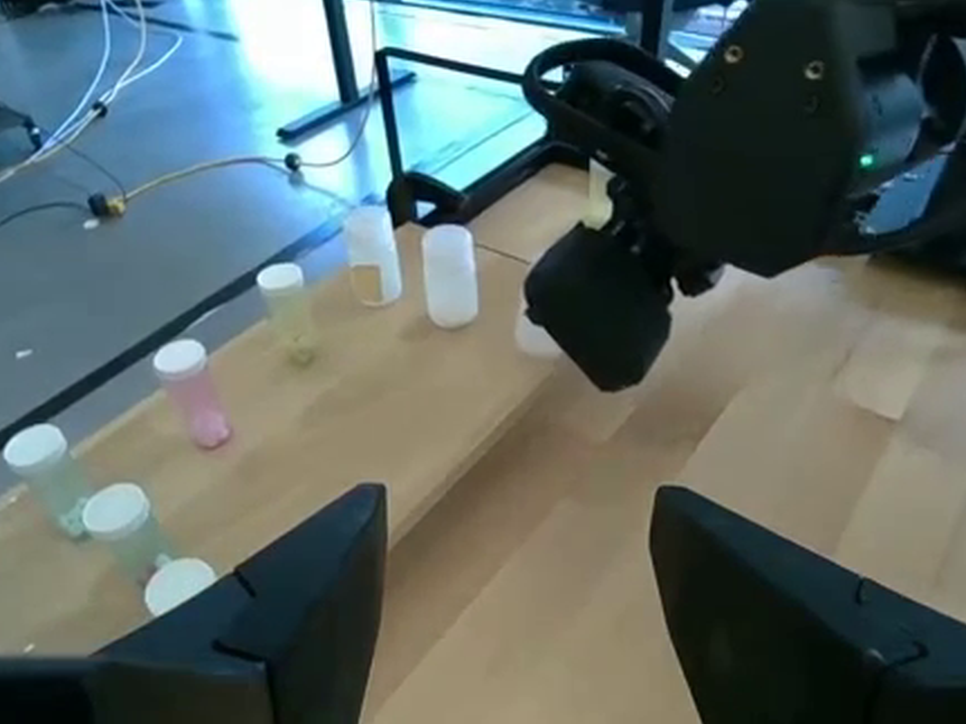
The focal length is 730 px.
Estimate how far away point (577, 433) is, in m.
0.468
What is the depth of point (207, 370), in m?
0.393
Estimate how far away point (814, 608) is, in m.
0.068
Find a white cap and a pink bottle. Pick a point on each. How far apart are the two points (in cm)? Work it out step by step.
White cap: at (119, 507), depth ≈ 30.9 cm
Pink bottle: at (180, 362), depth ≈ 38.0 cm
Gap in the image plane ≈ 6.6 cm
Depth gap = 38.0 − 30.9 = 7.1 cm
Distance = √(gap in the image plane² + depth gap²) = √(6.6² + 7.1²) = 9.7 cm
